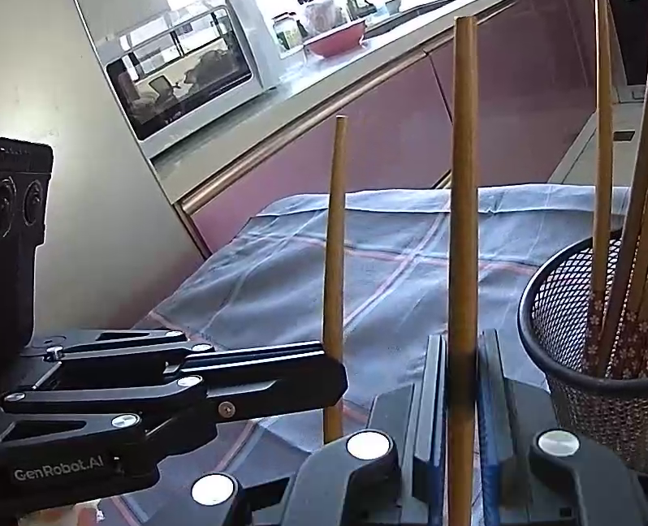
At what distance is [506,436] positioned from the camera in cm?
8.0

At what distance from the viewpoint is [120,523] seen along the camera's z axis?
308 millimetres

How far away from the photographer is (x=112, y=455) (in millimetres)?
114

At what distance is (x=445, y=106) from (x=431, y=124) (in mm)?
83

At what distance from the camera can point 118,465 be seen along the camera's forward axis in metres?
0.115

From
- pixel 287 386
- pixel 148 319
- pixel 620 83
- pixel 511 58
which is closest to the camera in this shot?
pixel 287 386

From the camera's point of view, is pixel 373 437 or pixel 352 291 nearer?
pixel 373 437

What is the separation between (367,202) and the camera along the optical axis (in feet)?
1.714

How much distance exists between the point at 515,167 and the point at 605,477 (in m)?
1.520

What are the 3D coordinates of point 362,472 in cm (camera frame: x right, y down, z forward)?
(0.5, 3.4, 7.6)

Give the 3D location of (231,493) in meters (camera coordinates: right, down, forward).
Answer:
(-0.017, 0.036, 0.073)

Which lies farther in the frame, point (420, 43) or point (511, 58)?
point (511, 58)

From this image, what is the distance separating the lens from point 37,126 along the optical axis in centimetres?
52.1

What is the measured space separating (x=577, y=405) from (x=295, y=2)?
1622 mm

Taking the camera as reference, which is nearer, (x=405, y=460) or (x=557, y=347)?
(x=405, y=460)

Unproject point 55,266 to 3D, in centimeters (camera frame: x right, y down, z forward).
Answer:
(-33.9, 1.0, 55.8)

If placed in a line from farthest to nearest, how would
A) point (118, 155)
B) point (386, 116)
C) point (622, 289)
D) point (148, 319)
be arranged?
1. point (386, 116)
2. point (118, 155)
3. point (148, 319)
4. point (622, 289)

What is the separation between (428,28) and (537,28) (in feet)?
2.321

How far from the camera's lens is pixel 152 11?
1215mm

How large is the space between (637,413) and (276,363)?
11.8cm

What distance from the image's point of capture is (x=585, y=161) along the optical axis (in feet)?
5.772

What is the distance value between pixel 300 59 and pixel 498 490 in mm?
1263

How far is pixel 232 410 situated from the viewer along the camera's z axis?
143mm
